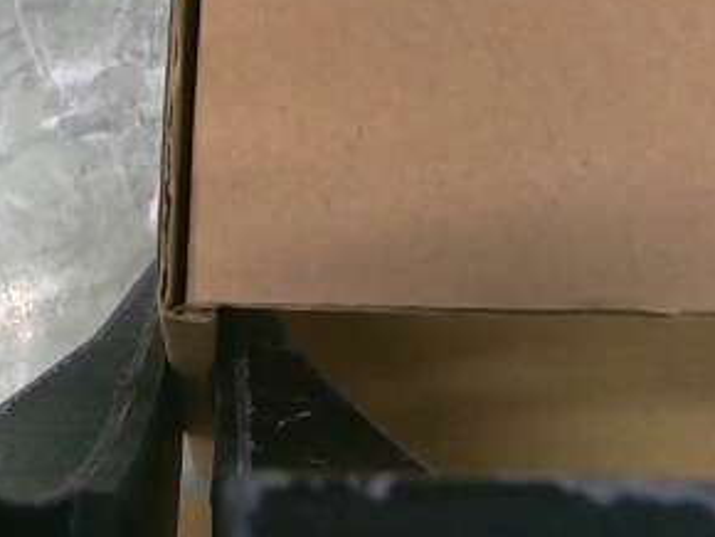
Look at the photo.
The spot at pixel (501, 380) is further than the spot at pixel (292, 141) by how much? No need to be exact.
0.10 m

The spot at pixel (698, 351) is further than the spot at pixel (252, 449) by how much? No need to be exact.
0.12 m

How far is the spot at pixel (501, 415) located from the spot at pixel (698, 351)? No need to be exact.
0.04 m

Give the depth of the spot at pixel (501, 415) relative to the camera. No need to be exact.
0.19 m

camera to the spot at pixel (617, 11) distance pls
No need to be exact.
0.10 m

